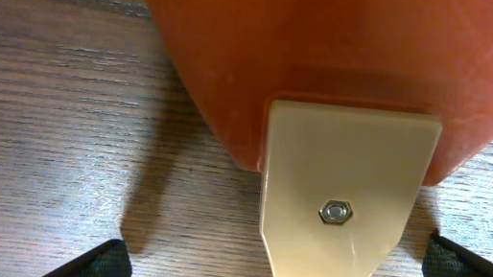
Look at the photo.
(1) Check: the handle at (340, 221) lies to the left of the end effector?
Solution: no
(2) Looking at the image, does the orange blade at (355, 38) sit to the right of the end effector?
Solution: yes
